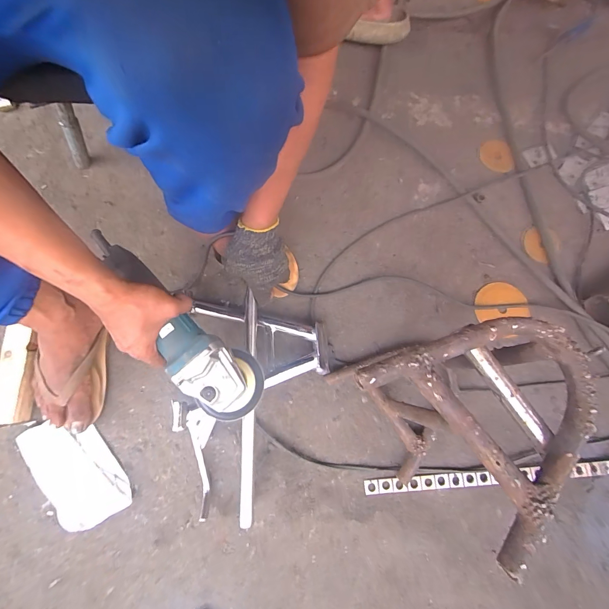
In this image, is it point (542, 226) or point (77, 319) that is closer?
point (77, 319)

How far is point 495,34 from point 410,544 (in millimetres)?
1051

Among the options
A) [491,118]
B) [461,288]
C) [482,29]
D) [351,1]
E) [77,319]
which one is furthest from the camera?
[482,29]

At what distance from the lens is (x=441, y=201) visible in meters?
0.62

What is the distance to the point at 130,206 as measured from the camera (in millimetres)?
612

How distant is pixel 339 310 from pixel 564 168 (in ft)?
1.69

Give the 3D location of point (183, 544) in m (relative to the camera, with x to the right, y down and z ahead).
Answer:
(-0.176, 0.350, 0.482)

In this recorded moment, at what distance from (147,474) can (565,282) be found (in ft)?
2.50

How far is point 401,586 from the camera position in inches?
18.84

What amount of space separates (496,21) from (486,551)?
1.07 meters

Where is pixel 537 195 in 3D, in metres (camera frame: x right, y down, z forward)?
(0.448, -0.210, 0.617)

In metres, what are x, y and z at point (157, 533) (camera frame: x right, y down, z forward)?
(-0.216, 0.335, 0.485)

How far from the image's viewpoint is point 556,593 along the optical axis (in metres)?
0.47

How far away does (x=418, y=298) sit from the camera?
580 millimetres

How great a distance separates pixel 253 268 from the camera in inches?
18.60

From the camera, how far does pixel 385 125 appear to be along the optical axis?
0.65 meters

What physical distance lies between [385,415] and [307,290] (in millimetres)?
248

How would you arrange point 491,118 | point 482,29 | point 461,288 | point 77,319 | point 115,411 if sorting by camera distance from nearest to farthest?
point 77,319
point 115,411
point 461,288
point 491,118
point 482,29

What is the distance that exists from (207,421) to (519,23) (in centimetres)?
109.1

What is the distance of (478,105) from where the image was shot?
0.66 meters

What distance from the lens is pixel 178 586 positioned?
47.2 cm

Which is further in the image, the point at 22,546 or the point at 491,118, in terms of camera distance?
the point at 491,118

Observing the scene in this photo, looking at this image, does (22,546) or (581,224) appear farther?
(581,224)
